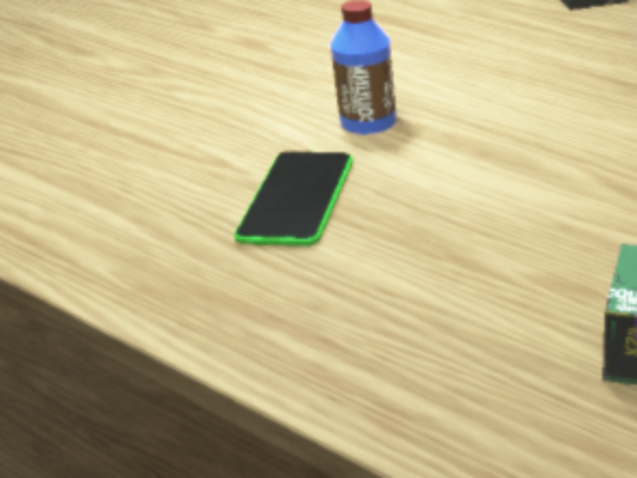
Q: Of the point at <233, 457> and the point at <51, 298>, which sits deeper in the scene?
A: Probably the point at <233, 457>.
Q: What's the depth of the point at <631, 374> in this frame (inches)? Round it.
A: The camera is 31 inches from the point at <631, 374>.
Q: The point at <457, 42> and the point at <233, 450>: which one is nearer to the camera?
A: Pretty sure it's the point at <457, 42>.
